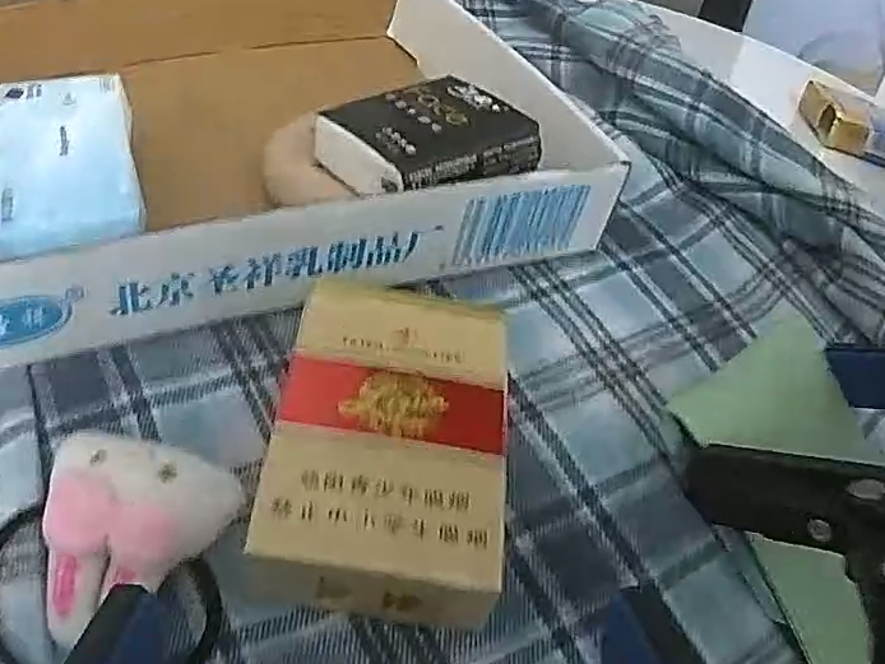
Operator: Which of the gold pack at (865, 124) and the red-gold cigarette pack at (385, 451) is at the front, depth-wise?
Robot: the red-gold cigarette pack
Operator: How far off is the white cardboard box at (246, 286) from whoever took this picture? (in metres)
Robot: 0.224 metres
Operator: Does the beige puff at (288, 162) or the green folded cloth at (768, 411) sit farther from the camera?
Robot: the beige puff
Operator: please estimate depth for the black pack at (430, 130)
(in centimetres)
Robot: 24.5 centimetres
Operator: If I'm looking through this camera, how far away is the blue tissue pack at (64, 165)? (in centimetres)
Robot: 20.1 centimetres
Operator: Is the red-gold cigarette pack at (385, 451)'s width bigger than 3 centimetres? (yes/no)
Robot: yes
